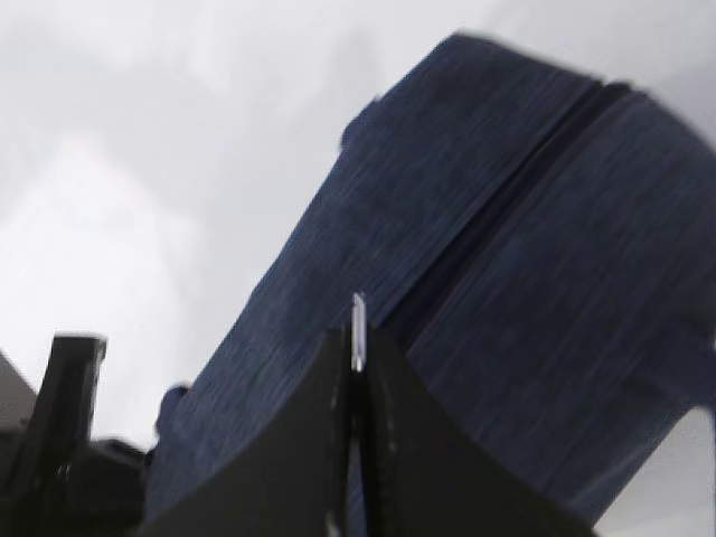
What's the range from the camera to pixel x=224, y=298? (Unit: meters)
0.435 m

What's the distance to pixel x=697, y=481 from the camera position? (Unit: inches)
11.2 in

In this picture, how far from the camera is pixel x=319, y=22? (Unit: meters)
0.418 m

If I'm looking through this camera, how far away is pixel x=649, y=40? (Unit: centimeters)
31.7 cm

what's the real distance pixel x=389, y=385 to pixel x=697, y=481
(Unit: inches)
10.9 in

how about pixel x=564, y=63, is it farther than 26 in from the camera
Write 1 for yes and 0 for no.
0

